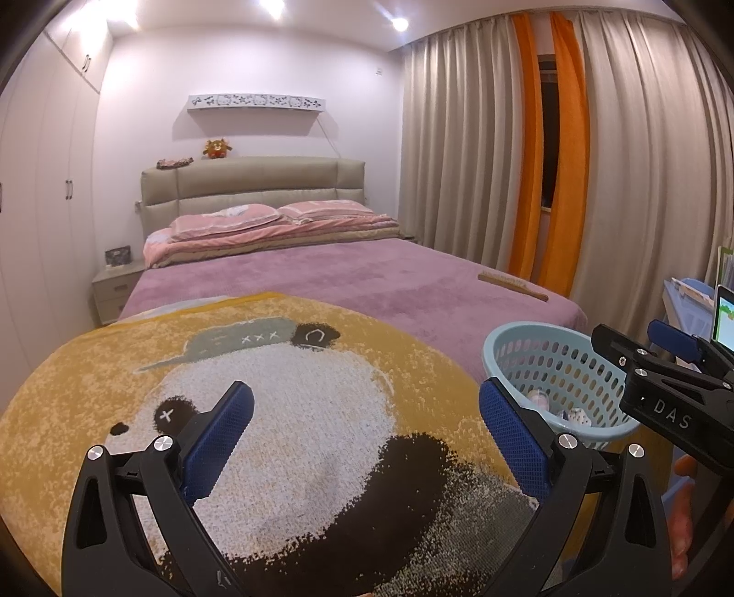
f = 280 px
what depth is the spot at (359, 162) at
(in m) 2.368 m
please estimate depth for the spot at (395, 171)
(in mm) 2728 mm
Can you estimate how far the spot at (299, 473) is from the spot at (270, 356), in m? 0.142 m
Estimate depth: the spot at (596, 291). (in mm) 1347 mm
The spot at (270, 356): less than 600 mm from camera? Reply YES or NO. YES
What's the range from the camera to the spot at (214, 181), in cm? 171.8 cm
